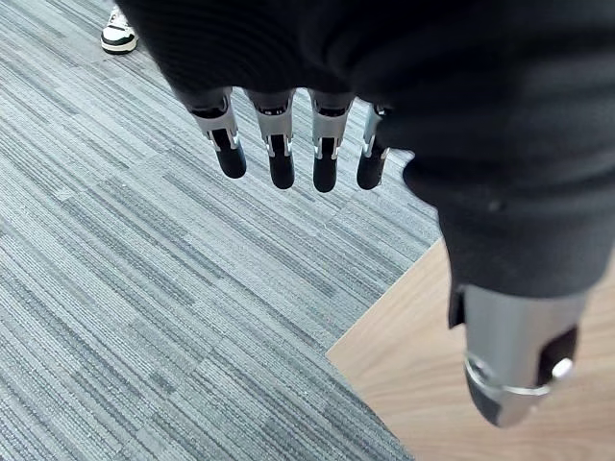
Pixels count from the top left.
- If you measured from the camera, would the point at (486, 359) or the point at (343, 360) be closer?
- the point at (486, 359)
- Distance of the point at (291, 83) from the lens?
- 0.070 m
- Depth-wise, the point at (538, 445) or the point at (334, 374): which comes first?
- the point at (538, 445)
- depth of the point at (127, 192) relative to the point at (103, 281), how much more
- 0.132 m
- what's the real distance the point at (103, 281) to the point at (334, 374)
- 0.477 m
- Give me the direct distance from the point at (127, 192) to the point at (486, 359).
- 0.796 m
